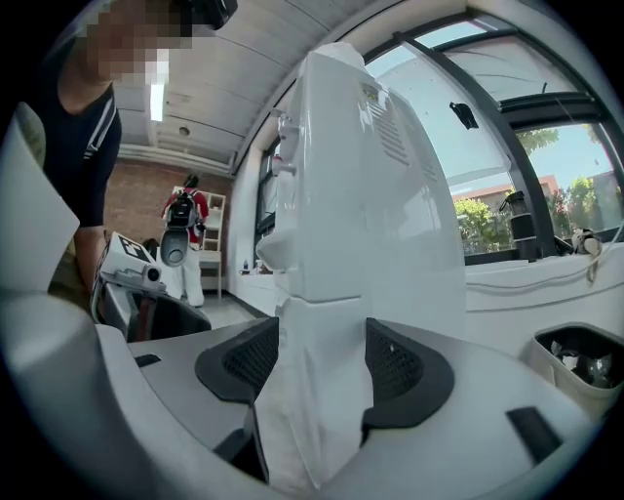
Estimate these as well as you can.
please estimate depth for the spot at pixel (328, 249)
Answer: 10.0 centimeters
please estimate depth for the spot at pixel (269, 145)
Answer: 225.2 centimeters
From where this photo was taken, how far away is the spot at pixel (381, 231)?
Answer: 12.3 centimeters
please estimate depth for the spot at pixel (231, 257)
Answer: 216.8 centimeters
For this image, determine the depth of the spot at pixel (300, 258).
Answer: 11.1 centimeters
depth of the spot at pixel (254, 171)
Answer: 222.9 centimeters
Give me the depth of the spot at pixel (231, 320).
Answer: 110.8 centimeters
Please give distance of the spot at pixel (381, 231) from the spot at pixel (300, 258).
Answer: 7.3 centimeters
